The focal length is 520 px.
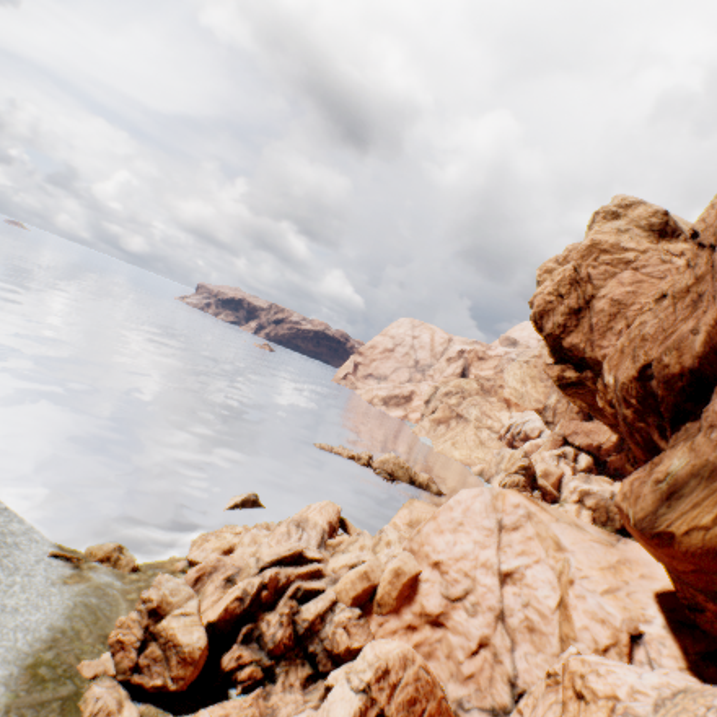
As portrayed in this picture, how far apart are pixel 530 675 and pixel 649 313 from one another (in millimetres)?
13119

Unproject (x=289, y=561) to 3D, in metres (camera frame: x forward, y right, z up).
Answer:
(22.63, -2.83, -8.31)

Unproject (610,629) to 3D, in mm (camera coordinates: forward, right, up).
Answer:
(16373, 7704, -8196)

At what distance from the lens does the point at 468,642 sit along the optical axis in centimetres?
1971

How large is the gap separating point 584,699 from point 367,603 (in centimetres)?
949

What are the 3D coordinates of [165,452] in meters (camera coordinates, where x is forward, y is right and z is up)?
(44.14, -15.70, -7.45)

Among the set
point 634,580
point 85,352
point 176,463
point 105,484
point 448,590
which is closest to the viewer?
point 634,580

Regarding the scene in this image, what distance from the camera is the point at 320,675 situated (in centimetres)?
2093

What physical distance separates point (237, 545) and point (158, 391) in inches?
1573

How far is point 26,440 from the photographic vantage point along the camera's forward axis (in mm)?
36140

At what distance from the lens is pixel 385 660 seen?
51.8 ft

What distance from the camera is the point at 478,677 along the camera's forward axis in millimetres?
19132

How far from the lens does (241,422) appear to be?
63775 mm

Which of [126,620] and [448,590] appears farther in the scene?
[448,590]

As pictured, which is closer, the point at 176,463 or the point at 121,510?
the point at 121,510

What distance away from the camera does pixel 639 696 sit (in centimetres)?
1305

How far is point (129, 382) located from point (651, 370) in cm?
5809

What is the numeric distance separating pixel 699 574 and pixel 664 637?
391cm

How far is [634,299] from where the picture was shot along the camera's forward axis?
4327cm

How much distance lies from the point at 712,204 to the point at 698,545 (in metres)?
13.2

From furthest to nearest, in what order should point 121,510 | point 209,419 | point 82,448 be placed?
point 209,419 → point 82,448 → point 121,510

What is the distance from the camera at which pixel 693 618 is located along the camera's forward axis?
15.7 metres

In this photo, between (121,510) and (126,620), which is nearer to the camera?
(126,620)
